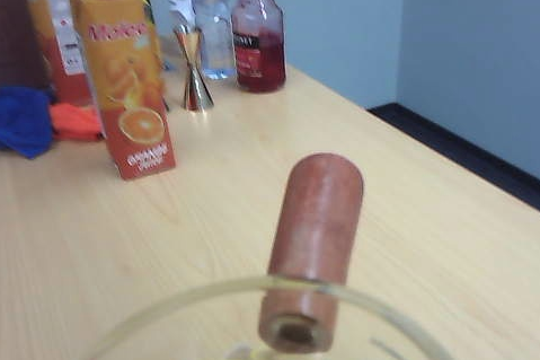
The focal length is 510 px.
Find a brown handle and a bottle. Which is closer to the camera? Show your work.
Brown handle: pixel (325, 186), depth ≈ 10.7 cm
Bottle: pixel (257, 17), depth ≈ 82.3 cm
Compare the depths: 10.7 < 82.3
Answer: brown handle
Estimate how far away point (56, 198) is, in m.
0.63
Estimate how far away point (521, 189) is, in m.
1.87
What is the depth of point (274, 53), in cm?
86.1
